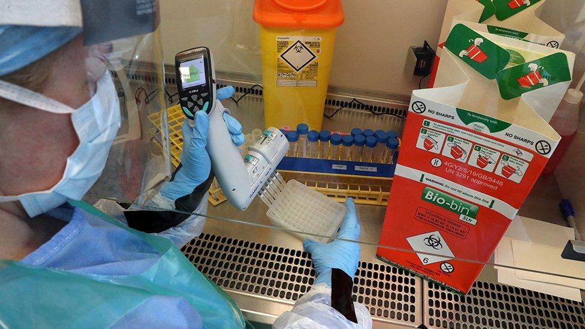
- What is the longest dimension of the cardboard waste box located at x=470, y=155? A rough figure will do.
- 31 centimetres.
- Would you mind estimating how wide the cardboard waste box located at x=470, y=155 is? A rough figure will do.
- 17 centimetres.
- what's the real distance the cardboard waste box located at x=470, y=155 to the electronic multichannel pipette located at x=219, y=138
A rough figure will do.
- 31 centimetres.
